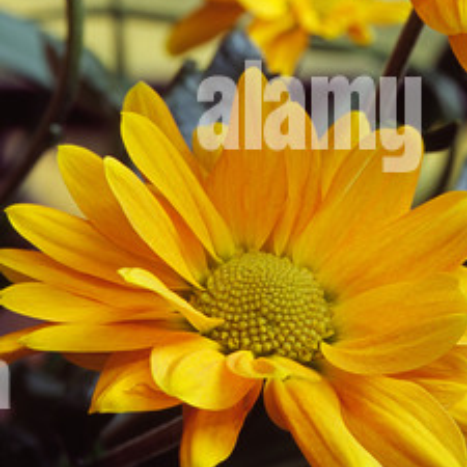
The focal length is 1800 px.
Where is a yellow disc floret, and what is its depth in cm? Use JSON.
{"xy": [266, 306], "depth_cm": 24.6}
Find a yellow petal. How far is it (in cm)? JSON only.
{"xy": [411, 243], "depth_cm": 23.6}
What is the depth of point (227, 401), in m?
0.222
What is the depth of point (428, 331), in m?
0.223
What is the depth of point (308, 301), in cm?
25.0
